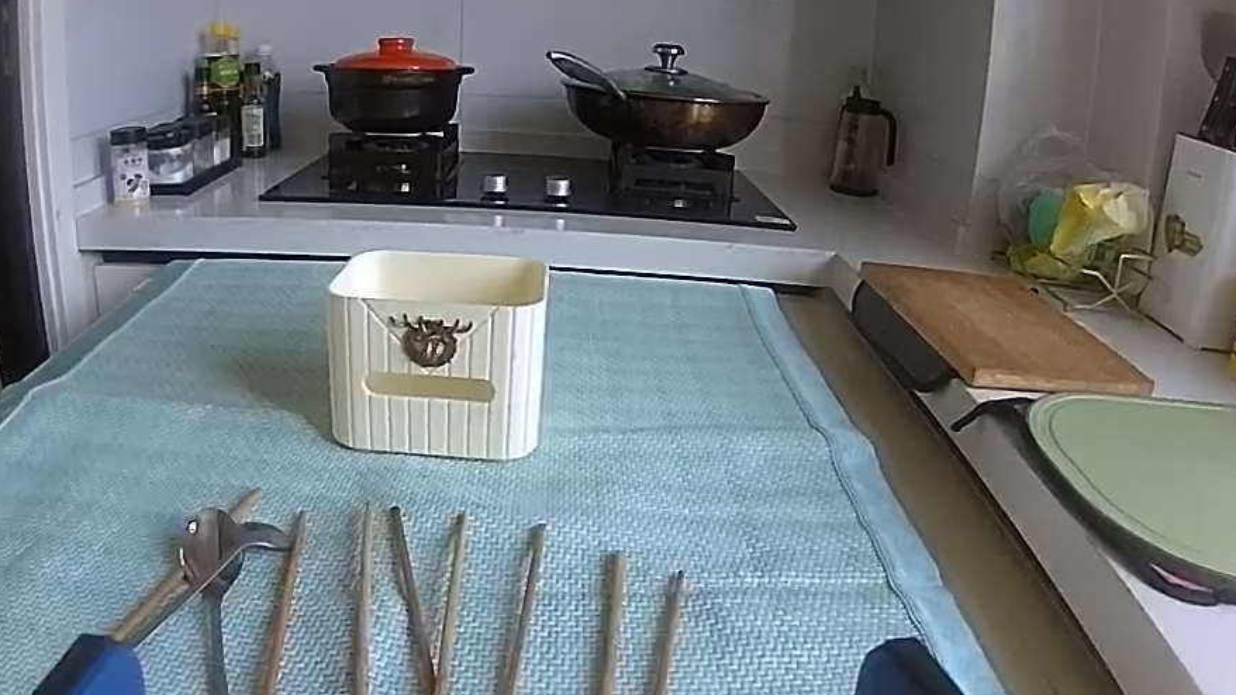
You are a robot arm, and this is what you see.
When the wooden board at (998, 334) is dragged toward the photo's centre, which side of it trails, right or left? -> right
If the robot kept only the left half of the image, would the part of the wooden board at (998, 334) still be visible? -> no
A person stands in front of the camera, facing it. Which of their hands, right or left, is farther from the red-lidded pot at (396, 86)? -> left
